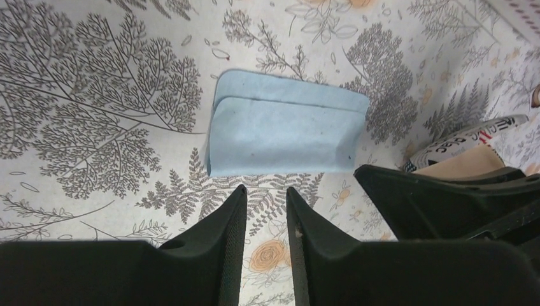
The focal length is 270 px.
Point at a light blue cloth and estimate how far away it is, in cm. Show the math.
Location: (287, 122)
Endpoints: (280, 173), (294, 80)
Apparent size = sqrt((294 - 280)^2 + (173 - 80)^2) = 94 px
Physical size ≈ 7.5 cm
Depth = focal length * physical size / apparent size = 270 * 7.5 / 94 = 21.5 cm
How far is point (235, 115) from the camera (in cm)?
18.6
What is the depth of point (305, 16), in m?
0.180
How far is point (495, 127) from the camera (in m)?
0.275
